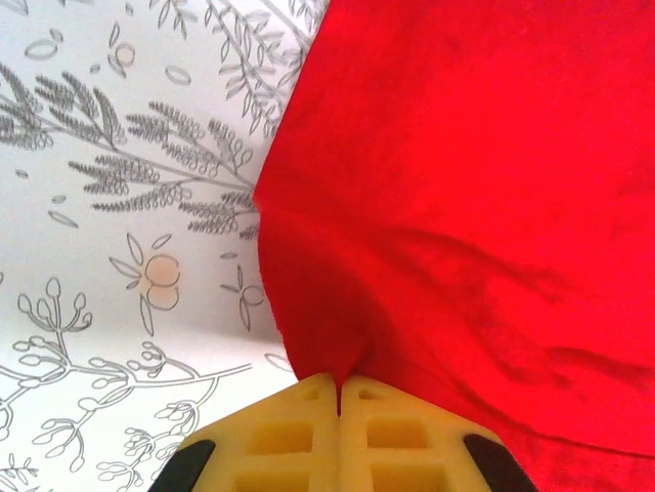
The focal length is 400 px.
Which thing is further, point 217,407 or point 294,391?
point 217,407

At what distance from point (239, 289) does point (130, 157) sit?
0.05m

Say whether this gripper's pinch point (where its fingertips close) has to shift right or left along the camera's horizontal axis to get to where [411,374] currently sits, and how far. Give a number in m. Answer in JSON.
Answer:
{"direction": "right", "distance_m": 0.025}

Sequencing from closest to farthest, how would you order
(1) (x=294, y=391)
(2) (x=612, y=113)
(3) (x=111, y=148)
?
(1) (x=294, y=391)
(3) (x=111, y=148)
(2) (x=612, y=113)

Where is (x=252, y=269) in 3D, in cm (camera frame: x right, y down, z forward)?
(-2.6, 0.7, 13.0)

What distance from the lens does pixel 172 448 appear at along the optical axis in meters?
0.13

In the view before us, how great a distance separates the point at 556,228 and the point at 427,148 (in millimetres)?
57

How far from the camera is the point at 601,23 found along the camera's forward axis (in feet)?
0.46

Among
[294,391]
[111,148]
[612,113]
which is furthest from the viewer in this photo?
[612,113]

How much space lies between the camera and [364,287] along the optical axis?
129 mm

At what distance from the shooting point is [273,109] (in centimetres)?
12.9

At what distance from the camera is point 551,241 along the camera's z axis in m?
0.14

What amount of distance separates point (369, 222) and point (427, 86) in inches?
1.95

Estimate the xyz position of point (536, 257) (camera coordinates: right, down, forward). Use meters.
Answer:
(0.074, 0.004, 0.143)

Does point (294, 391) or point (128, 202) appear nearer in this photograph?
point (294, 391)

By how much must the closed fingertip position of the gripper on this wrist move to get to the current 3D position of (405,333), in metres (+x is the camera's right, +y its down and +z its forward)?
(0.023, -0.005, 0.040)

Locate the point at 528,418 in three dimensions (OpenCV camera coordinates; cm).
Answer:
(7.3, 6.4, 14.7)

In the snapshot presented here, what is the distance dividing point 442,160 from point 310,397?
0.303ft

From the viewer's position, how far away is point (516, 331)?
14.4cm

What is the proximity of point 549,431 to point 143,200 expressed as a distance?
16.5 cm

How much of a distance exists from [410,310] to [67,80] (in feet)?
0.43

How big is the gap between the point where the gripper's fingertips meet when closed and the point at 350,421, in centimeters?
2.6

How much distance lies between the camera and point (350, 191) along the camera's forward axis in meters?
0.13

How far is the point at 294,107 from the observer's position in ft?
0.42

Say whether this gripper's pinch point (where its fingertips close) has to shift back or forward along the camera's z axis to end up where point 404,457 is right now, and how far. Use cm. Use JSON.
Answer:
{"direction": "back", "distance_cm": 3.5}

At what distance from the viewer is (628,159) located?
145 millimetres

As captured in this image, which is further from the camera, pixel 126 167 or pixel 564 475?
pixel 564 475
